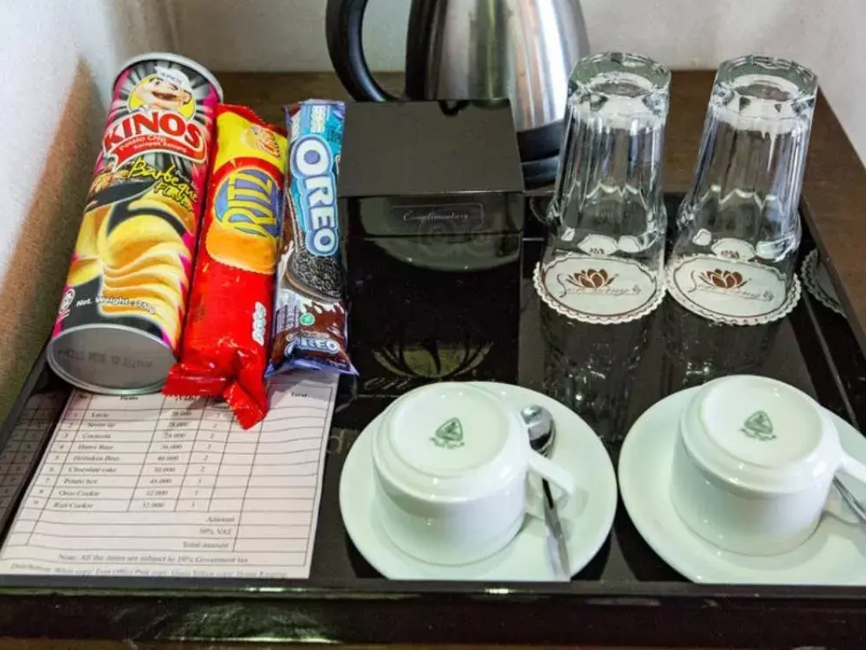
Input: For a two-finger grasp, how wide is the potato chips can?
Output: 5.8 centimetres
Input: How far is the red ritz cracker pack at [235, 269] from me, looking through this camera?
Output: 73.4 centimetres
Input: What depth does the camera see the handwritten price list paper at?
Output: 66.8 centimetres
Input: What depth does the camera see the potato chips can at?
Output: 71.9 centimetres
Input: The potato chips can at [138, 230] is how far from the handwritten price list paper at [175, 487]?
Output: 13.4 centimetres
